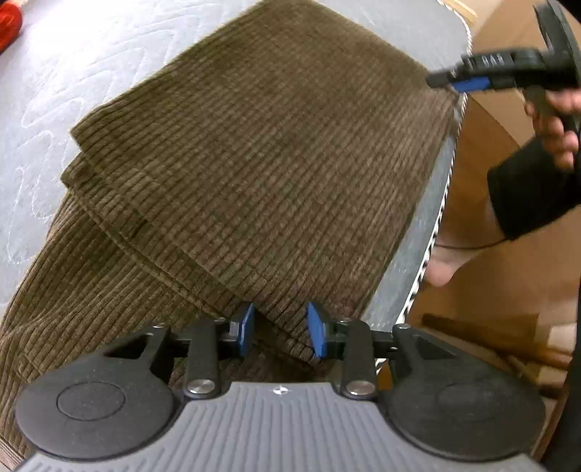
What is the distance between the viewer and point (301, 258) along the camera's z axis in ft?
0.585

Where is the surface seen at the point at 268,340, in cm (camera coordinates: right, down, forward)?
(-1.1, 6.3, 16.4)

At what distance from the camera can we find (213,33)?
19.6 cm

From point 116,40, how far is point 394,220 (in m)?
0.472

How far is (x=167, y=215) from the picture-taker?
0.163m

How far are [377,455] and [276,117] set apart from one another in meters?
0.219

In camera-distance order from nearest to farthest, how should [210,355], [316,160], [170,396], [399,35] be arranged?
1. [170,396]
2. [210,355]
3. [316,160]
4. [399,35]

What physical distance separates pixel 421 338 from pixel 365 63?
0.968ft

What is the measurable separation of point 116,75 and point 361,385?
15.34 inches

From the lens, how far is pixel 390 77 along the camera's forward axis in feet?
0.843

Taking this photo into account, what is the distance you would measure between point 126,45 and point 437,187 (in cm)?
45.3

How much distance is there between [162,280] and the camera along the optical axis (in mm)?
159

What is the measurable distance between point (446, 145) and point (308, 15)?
235 millimetres

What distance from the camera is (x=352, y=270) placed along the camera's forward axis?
18.6 centimetres

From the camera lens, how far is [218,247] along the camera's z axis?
0.551 feet

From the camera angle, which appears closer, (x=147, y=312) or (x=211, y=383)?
(x=211, y=383)

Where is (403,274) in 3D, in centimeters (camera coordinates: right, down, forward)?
(9.6, 2.8, 20.8)

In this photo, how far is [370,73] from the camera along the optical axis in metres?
0.249

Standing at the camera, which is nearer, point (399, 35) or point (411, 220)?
point (411, 220)

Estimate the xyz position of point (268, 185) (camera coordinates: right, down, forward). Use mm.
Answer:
(-13, -39, 188)

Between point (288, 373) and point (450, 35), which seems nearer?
point (288, 373)

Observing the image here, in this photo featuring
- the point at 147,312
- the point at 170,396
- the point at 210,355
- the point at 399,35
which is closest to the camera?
the point at 170,396

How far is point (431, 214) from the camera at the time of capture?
0.227 meters
